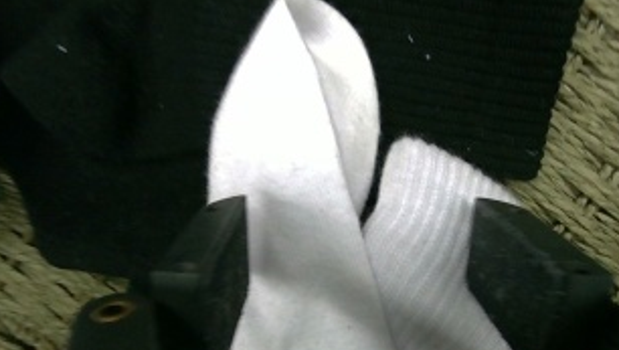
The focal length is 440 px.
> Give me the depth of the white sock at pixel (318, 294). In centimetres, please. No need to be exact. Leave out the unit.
9
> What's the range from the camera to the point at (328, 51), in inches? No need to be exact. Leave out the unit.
4
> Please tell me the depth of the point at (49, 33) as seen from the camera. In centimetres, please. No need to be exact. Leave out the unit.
11
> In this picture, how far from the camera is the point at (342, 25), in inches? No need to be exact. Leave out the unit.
4
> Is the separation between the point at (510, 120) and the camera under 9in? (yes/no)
Yes
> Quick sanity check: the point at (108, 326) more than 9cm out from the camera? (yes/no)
No
